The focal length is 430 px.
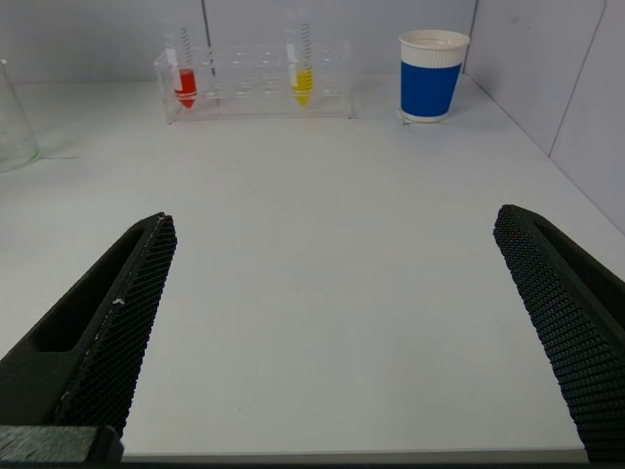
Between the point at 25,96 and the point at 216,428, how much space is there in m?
0.644

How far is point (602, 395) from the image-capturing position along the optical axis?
8.0 centimetres

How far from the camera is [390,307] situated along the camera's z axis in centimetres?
28.6

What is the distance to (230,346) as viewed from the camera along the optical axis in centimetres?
26.1

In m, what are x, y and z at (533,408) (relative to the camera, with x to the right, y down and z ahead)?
(0.118, 0.093, 0.227)

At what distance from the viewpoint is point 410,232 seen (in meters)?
0.350

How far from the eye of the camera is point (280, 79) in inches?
24.08

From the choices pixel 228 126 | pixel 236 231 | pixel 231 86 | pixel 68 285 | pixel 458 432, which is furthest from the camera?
pixel 231 86

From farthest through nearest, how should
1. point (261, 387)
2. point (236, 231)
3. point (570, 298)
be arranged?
point (236, 231), point (261, 387), point (570, 298)

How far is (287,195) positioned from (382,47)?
0.384 meters

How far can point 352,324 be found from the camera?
0.275 m

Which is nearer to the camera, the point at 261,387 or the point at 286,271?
the point at 261,387

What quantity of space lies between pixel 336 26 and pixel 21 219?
1.627ft

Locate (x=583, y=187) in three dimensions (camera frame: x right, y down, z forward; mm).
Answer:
(250, -44, 397)

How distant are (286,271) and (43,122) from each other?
1.463ft

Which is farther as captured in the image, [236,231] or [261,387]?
[236,231]

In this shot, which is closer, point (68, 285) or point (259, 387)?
point (259, 387)

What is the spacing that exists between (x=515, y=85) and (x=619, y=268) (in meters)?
0.291

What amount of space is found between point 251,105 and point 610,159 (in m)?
0.393

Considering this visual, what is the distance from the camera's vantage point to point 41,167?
450 mm

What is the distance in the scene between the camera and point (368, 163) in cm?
44.4

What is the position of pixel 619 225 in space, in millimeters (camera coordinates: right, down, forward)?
(253, -7, 353)

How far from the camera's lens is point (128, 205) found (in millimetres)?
387
